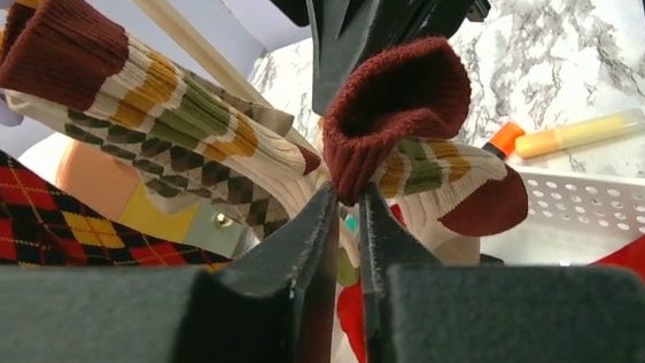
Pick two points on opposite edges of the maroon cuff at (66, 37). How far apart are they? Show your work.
Actual size ~ 5.0 cm
Endpoints: (22, 92), (91, 7)
Size in pixels = sqrt((91 - 22)**2 + (92 - 7)**2) = 109 px
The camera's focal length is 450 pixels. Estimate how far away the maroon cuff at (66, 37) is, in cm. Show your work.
Distance = focal length * actual size / size in pixels = 450 * 5.0 / 109 = 20.6 cm
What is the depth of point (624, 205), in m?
0.325
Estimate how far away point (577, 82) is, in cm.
48.9
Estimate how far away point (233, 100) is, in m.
0.351
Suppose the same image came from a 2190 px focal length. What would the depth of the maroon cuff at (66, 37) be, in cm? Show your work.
Distance = focal length * actual size / size in pixels = 2190 * 5.0 / 109 = 100.5 cm
